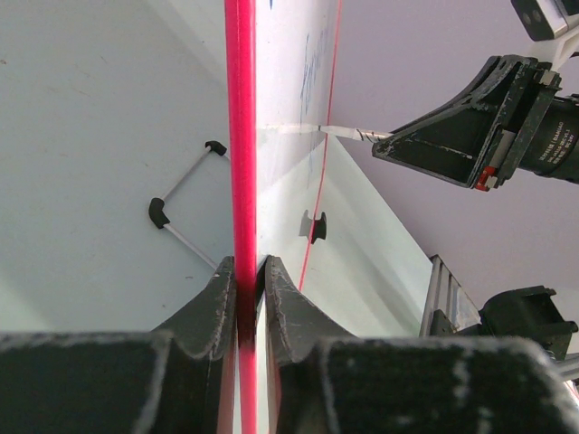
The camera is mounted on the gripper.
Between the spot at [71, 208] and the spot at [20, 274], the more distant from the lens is the spot at [71, 208].
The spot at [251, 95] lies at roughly 4 in from the camera.
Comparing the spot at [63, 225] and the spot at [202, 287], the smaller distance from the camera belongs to the spot at [63, 225].
